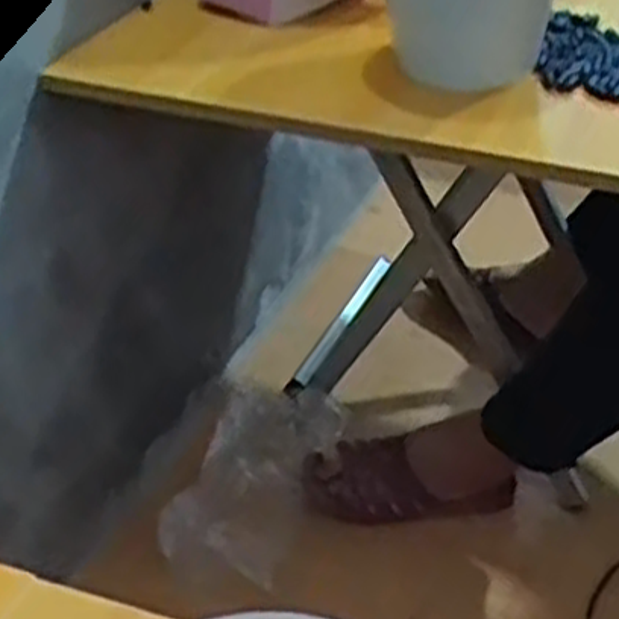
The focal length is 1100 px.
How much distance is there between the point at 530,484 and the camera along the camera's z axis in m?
1.188

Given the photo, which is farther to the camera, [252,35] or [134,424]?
[134,424]

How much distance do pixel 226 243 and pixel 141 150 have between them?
0.274 metres

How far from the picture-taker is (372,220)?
1652 mm

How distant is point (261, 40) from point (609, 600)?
2.177 ft

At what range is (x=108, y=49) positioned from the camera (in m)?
0.989

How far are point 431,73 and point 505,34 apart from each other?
0.251 feet

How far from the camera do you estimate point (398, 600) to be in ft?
3.561

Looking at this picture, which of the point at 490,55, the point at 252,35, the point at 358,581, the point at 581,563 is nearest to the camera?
the point at 490,55

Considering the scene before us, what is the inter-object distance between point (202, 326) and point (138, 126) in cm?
30.5

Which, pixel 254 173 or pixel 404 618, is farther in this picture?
pixel 254 173

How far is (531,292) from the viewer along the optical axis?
1.410 metres

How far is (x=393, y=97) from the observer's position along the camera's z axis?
0.897 metres

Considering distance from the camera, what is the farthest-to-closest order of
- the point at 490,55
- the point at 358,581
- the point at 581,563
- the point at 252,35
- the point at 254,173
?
the point at 254,173 → the point at 581,563 → the point at 358,581 → the point at 252,35 → the point at 490,55

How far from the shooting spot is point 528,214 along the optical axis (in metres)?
1.331

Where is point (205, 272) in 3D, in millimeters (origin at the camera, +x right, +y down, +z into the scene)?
(-117, -41, 1259)

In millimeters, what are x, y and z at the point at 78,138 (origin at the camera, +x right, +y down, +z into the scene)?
(-200, -147, 983)

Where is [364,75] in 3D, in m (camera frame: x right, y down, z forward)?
(0.047, -0.196, 0.933)

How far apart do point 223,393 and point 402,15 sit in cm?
54.7

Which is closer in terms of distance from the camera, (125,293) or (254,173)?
(125,293)

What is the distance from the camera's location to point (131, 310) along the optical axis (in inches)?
44.63

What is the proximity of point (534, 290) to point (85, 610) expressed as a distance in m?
1.019

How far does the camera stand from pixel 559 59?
3.078ft
